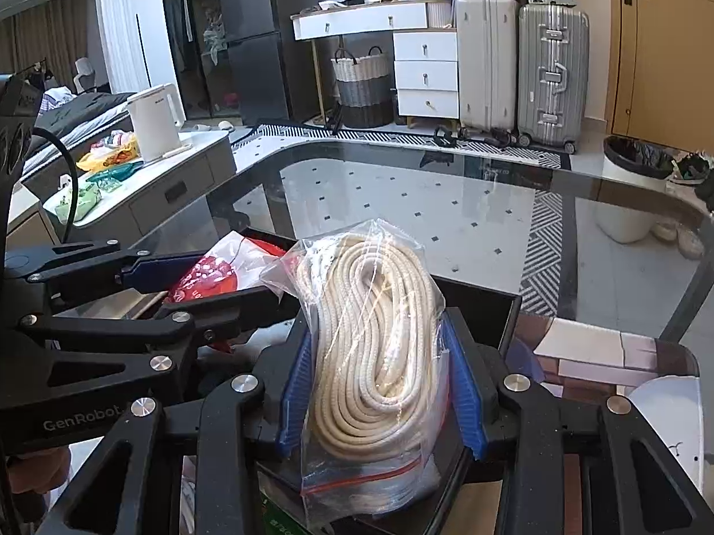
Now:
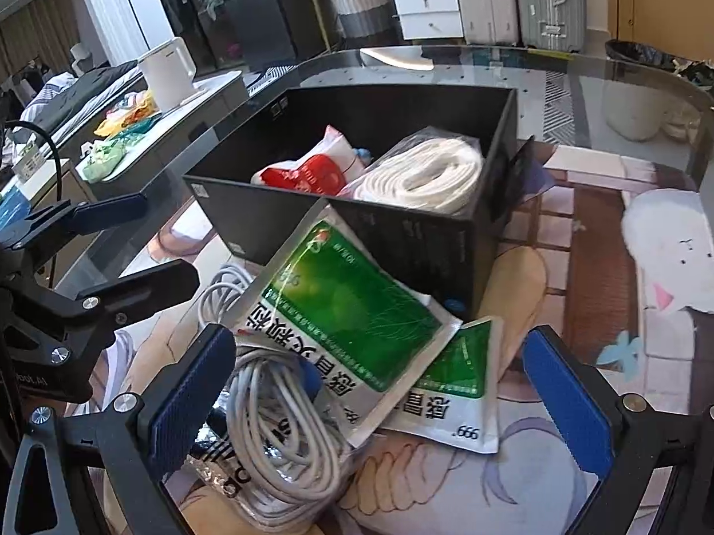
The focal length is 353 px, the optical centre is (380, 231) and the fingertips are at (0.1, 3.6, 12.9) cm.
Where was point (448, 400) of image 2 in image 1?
out of view
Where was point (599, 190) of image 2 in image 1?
[593, 387]
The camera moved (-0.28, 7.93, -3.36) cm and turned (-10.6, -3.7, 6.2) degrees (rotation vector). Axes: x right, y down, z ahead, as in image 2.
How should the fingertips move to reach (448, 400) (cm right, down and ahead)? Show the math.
Same point in image 1: out of view, so can't triangulate
Depth ≈ 13.6 cm
Right of the camera ≈ 2.9 cm
Down from the camera ≈ 7.2 cm
From the fingertips = (right, down, depth) - fingertips = (2.9, 7.2, 13.6) - (0.1, 3.6, 12.9) = (2.8, 3.6, 0.7) cm
If I closed now, would that point be between the fingertips? no
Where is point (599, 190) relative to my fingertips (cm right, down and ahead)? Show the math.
Same point in image 1: (593, 387)
Lens distortion: too large to triangulate
Depth ≈ 21.6 cm
Right of the camera ≈ 15.7 cm
Down from the camera ≈ -2.9 cm
From the fingertips = (right, down, depth) - fingertips = (15.7, -2.9, 21.6) - (0.1, 3.6, 12.9) = (15.6, -6.5, 8.7) cm
If I closed now, would that point be between the fingertips? no
